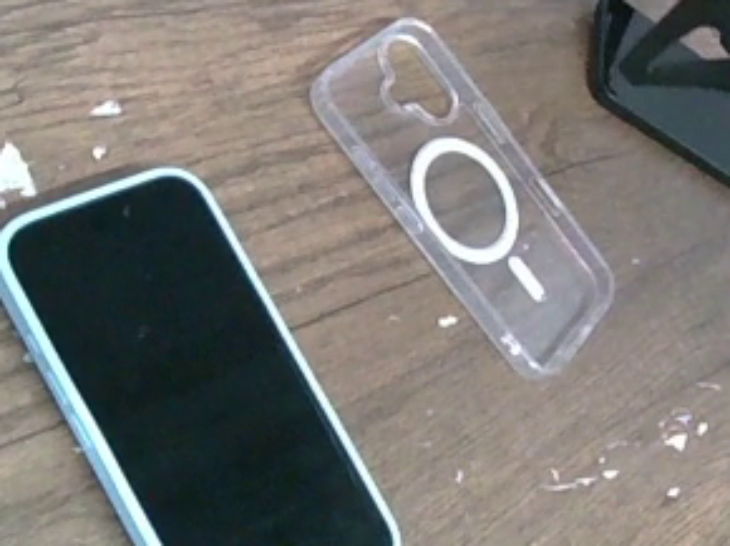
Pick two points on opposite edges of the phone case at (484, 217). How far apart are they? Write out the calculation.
Physical size ≈ 15.6 cm
Edges: (358, 48), (580, 344)
Size in pixels = √((580 - 358)² + (344 - 48)²) = 370 px
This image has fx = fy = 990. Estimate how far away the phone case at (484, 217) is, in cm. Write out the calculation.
Depth = focal length × physical size / size in pixels = 990 × 15.6 / 370 = 41.7 cm
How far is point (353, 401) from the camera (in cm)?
34.5
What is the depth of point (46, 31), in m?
0.327
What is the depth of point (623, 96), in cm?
49.4
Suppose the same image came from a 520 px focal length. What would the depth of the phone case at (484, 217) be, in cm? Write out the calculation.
Depth = focal length × physical size / size in pixels = 520 × 15.6 / 370 = 21.9 cm
